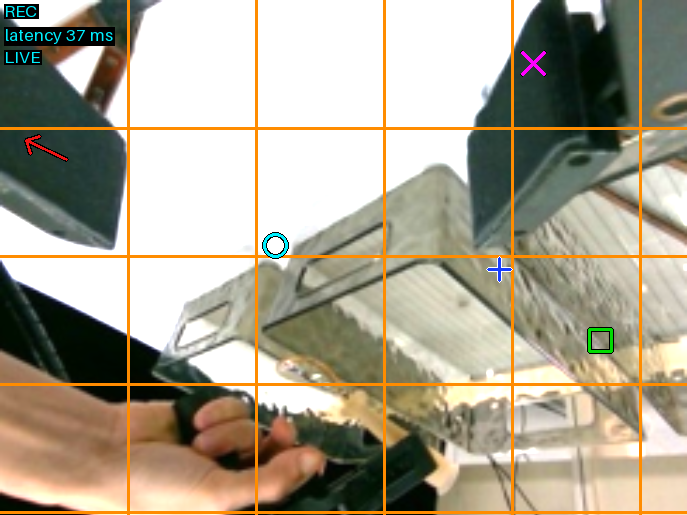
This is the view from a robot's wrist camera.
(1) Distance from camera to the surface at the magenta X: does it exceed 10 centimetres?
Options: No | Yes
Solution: No
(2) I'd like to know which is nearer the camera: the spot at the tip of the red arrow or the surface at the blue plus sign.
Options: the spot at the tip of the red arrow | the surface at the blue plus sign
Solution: the spot at the tip of the red arrow
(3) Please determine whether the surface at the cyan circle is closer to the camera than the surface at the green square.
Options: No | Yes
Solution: No
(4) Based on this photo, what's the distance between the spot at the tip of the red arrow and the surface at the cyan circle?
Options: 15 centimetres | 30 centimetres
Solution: 30 centimetres
